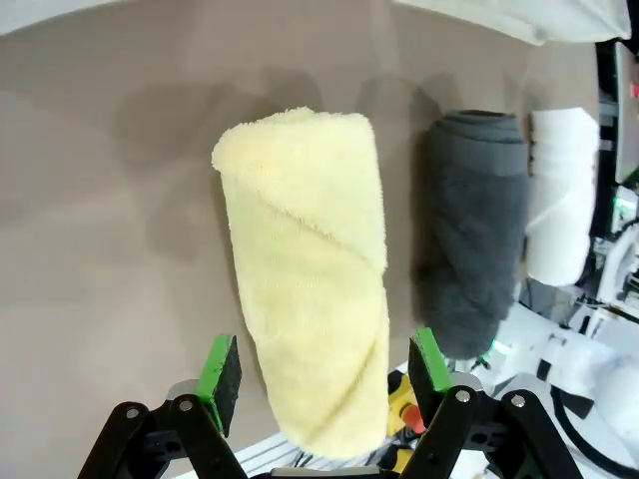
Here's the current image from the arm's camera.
How far is the spot at pixel (422, 223) from me, looking through this camera? -> 29.6 centimeters
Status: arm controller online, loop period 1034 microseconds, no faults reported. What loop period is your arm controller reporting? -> The arm controller reports a loop period of 1034 microseconds.
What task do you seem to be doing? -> Picking up a rolled towel
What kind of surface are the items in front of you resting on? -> They are resting on a plain, flat beige-brown surface.
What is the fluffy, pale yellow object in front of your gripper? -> It is a rolled-up towel.
Taking 7 centimeters as the threshold, is the spot at pixel (225, 378) beyond it from the camera? Reply YES or NO. -> YES
